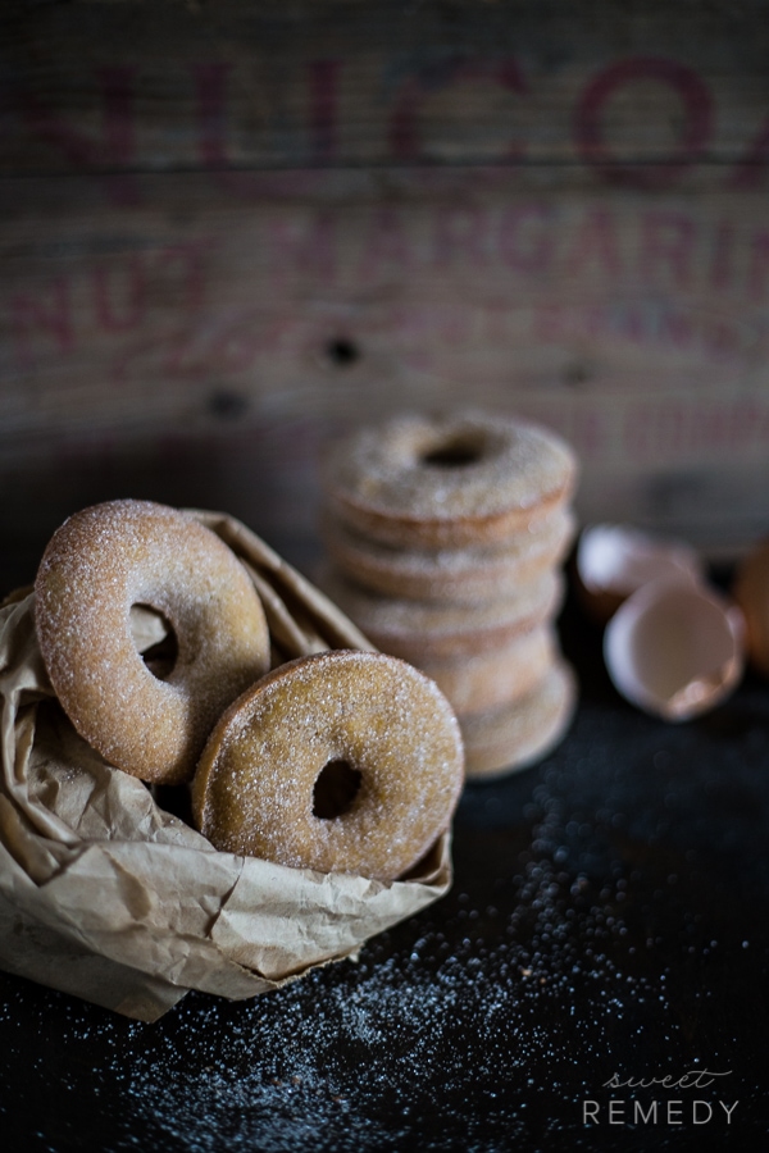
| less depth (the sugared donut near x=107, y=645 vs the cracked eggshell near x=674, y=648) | sugared donut |
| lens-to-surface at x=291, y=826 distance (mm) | 358 |
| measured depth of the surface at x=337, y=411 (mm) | 522 |
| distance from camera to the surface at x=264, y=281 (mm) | 493 |
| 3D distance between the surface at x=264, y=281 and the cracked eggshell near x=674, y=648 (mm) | 189 |
